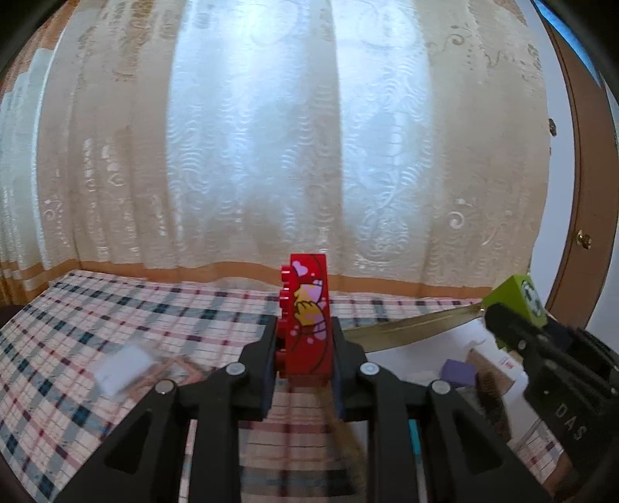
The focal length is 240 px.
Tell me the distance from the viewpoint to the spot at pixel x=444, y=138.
Approx. 28.4 cm.
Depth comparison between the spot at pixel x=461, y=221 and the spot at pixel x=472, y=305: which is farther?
The spot at pixel x=461, y=221.
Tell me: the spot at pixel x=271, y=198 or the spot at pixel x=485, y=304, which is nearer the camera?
The spot at pixel x=485, y=304.
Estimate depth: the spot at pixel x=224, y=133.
Approx. 31.4 cm.
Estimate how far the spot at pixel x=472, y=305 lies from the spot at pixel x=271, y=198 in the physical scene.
Approx. 35.2 cm.
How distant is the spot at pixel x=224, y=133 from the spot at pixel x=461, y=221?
Approx. 41.4 cm.
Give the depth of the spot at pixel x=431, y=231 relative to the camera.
Approx. 35.2 cm.
